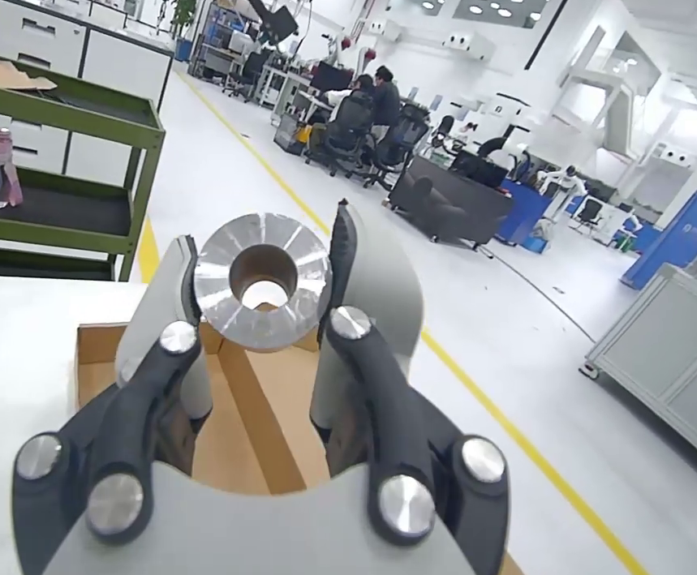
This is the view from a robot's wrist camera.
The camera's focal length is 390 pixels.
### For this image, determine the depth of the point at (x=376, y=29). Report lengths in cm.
532 centimeters.

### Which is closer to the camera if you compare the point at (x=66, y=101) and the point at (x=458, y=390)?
The point at (x=66, y=101).

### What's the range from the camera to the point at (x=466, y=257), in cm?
330 centimeters.

